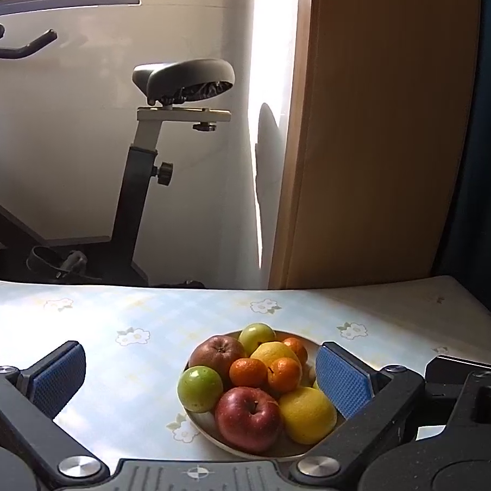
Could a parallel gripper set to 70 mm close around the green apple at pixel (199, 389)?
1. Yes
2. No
1

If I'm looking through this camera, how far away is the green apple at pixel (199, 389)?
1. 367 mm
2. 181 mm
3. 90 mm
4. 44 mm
1

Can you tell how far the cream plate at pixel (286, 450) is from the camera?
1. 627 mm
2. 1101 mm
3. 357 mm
3

